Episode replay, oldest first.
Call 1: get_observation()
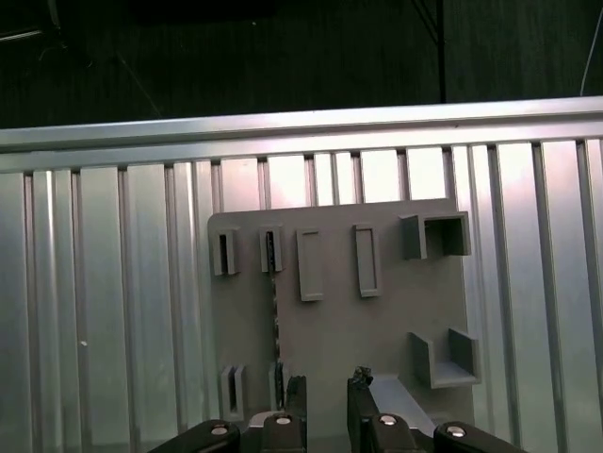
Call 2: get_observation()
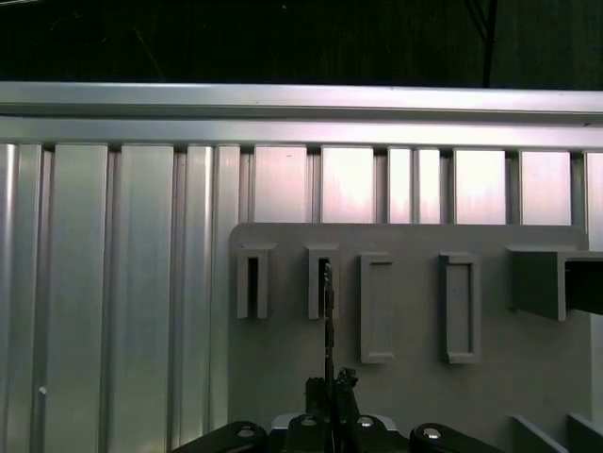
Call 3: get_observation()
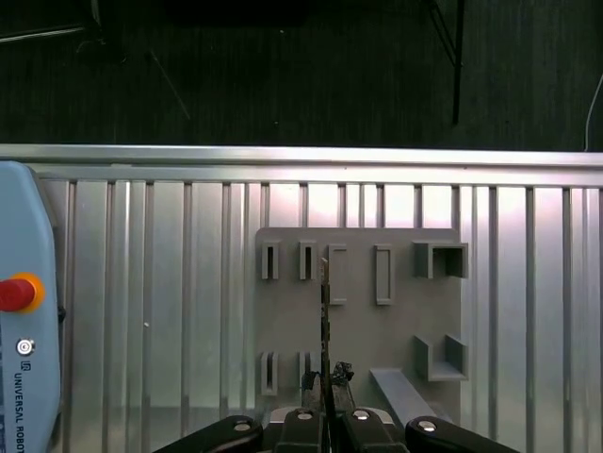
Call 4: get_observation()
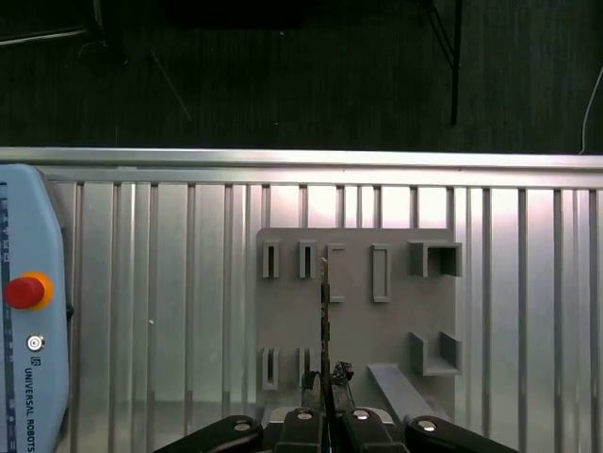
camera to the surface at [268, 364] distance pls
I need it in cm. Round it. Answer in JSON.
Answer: {"value_cm": 37}
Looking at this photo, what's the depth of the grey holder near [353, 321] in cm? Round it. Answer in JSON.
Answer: {"value_cm": 39}
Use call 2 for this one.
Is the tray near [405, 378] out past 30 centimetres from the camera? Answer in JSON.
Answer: {"value": false}
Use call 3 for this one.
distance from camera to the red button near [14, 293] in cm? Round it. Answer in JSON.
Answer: {"value_cm": 32}
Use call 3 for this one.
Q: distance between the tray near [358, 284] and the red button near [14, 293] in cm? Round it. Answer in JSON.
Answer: {"value_cm": 31}
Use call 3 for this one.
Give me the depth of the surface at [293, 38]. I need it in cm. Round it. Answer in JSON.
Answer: {"value_cm": 120}
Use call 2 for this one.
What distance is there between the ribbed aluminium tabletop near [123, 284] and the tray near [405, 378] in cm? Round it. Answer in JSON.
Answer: {"value_cm": 17}
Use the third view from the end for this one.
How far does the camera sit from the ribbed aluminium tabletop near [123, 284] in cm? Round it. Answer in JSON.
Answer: {"value_cm": 22}
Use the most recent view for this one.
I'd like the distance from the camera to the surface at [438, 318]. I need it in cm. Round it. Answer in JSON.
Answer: {"value_cm": 39}
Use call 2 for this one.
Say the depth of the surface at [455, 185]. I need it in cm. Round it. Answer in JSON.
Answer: {"value_cm": 22}
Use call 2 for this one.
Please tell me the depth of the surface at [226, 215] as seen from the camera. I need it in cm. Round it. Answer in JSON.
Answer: {"value_cm": 22}
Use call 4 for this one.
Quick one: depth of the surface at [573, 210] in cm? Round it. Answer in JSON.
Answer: {"value_cm": 40}
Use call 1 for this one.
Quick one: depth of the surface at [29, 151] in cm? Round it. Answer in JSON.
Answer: {"value_cm": 31}
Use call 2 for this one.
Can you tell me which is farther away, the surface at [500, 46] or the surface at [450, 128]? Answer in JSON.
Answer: {"value": "surface at [500, 46]"}
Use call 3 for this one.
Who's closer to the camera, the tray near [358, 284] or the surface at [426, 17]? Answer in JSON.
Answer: {"value": "tray near [358, 284]"}
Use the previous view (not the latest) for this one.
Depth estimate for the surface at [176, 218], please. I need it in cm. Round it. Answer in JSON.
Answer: {"value_cm": 38}
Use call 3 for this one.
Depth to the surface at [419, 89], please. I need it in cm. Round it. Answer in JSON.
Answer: {"value_cm": 120}
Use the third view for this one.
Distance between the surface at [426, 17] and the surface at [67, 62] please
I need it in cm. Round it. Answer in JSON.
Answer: {"value_cm": 117}
